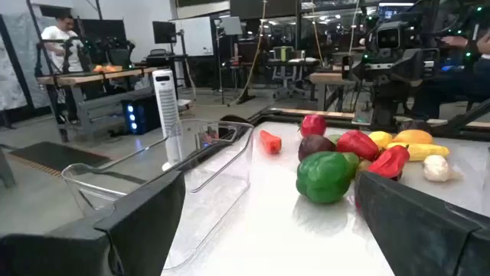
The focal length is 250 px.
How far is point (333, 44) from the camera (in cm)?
423.5
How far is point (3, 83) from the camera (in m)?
4.004
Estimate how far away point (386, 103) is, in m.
0.663
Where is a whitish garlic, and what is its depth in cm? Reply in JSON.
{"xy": [438, 172], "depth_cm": 41.7}
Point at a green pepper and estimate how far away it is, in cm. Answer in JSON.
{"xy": [324, 169], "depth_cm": 36.4}
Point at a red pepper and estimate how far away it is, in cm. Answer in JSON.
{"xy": [354, 142], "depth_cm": 48.5}
